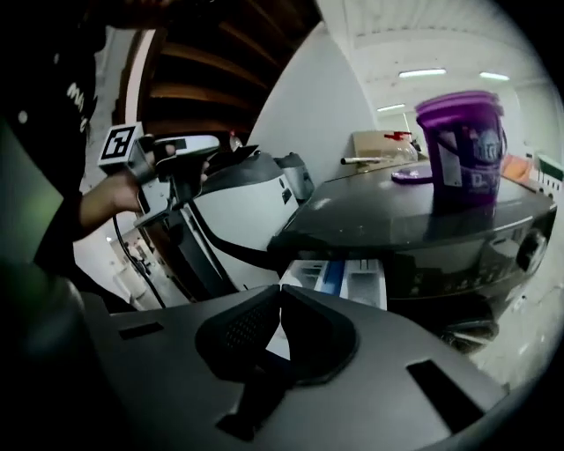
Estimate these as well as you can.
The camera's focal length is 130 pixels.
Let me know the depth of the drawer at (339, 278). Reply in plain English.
It's about 0.186 metres away.
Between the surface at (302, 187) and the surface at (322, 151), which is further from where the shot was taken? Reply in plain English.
The surface at (322, 151) is further.
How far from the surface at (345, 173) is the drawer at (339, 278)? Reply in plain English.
roughly 1.453 metres
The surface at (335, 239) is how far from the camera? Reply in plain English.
Around 0.206 metres.
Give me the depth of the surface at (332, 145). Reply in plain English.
1.259 metres, roughly.
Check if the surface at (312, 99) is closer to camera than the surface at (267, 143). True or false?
True
